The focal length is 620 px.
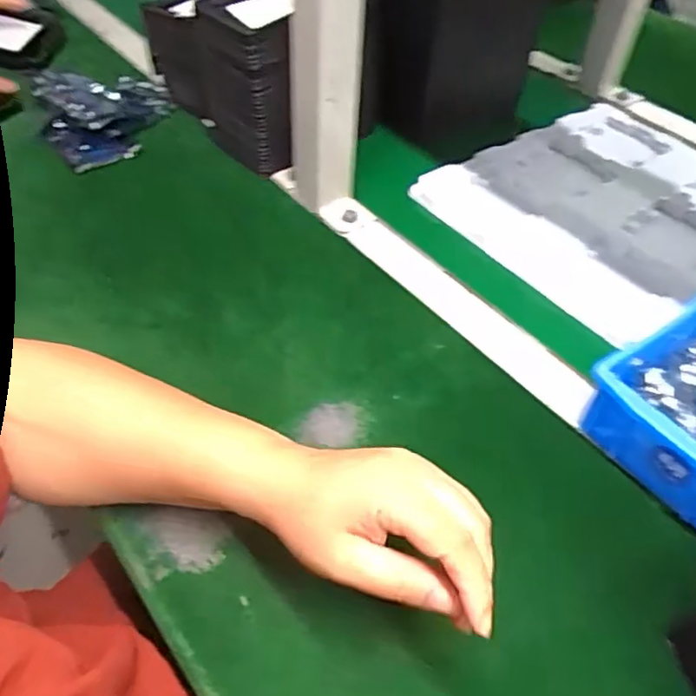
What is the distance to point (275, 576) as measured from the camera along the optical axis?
0.362 meters

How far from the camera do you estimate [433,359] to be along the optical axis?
48.3 centimetres

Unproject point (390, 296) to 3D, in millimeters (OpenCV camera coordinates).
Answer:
(36, -44, 522)

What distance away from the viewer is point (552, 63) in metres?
0.846

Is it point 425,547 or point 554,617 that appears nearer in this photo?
point 425,547

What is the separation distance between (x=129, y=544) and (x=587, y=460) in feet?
1.004

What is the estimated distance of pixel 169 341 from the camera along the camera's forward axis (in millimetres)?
483

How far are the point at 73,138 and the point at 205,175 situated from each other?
0.487ft

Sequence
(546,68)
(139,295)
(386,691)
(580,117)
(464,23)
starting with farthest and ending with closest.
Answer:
(546,68) > (580,117) > (464,23) > (139,295) > (386,691)

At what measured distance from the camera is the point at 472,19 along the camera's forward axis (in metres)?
0.654

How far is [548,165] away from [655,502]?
0.414 meters

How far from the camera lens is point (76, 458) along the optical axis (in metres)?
0.331

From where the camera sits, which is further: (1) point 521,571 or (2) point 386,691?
(1) point 521,571

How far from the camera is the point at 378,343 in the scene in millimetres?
486

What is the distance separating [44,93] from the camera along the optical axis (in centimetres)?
70.6

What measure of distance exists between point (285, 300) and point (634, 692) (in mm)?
360

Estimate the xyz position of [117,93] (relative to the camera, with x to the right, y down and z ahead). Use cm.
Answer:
(-26.8, -29.6, 71.6)

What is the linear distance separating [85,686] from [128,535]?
97 mm

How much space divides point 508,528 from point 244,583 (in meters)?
0.170

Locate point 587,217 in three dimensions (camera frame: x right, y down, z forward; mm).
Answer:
(238, -130, 612)

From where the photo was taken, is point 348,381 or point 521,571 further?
point 348,381

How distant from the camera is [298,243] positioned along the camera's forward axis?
580 millimetres

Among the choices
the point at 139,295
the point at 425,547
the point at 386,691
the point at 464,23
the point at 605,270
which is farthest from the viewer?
the point at 464,23
